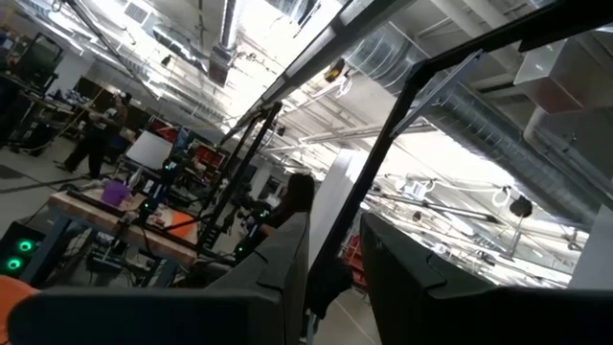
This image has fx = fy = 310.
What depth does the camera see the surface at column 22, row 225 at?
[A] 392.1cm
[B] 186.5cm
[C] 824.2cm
[B]

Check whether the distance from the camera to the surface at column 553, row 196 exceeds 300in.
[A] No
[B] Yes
[A]

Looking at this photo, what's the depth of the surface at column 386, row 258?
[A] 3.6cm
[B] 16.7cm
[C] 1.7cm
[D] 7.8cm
[D]

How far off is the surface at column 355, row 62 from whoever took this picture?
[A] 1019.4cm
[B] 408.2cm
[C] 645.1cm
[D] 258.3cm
[D]

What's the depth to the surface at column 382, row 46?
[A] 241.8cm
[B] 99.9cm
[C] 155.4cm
[A]

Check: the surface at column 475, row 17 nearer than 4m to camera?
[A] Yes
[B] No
[A]

